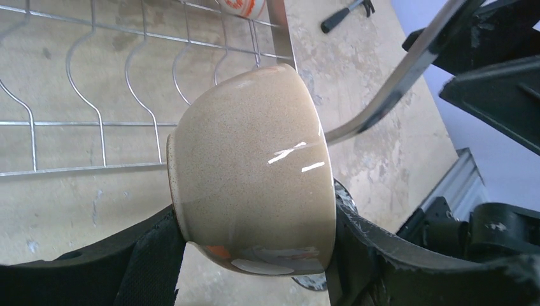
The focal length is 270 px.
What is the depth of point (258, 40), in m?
0.361
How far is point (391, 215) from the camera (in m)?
0.438
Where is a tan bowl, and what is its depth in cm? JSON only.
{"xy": [248, 160], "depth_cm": 10.2}
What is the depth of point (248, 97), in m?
0.112
